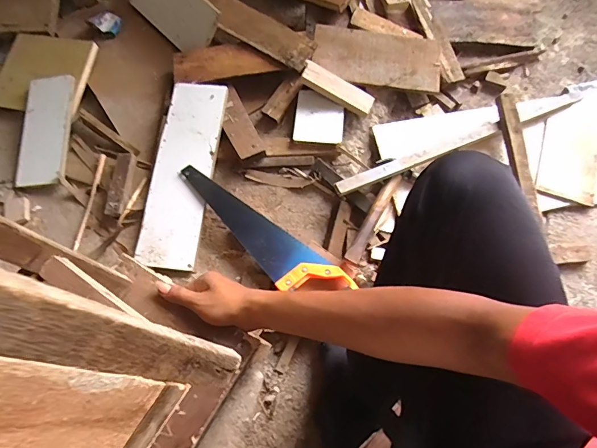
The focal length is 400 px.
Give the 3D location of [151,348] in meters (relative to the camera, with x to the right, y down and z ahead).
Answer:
(-0.107, 0.091, 0.291)

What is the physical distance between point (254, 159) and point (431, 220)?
18.78 inches

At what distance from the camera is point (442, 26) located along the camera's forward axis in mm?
942

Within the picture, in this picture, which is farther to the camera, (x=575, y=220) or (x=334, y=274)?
(x=575, y=220)

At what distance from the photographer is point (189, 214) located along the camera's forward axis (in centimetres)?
79.3

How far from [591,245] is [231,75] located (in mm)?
842

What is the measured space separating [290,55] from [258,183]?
0.296 m

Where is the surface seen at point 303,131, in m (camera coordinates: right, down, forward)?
(0.011, -0.196, 0.849)

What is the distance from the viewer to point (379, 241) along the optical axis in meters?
0.804

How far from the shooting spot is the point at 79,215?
845 millimetres

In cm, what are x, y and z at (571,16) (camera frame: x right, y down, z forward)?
(69.2, -52.5, 101.2)

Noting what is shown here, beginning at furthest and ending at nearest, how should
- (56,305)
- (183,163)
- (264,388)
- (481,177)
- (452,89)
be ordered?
(452,89), (183,163), (264,388), (481,177), (56,305)

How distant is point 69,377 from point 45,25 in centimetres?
110.4

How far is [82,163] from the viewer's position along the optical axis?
876mm

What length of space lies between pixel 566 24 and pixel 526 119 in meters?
0.341

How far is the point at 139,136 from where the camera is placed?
0.897 m

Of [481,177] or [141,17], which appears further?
[141,17]

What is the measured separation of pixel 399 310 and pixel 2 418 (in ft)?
1.031

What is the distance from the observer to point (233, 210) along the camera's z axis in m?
0.790

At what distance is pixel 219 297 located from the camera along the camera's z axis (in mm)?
503

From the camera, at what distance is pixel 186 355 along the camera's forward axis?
0.336 meters

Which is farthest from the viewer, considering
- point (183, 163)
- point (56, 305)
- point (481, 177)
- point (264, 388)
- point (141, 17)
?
point (141, 17)
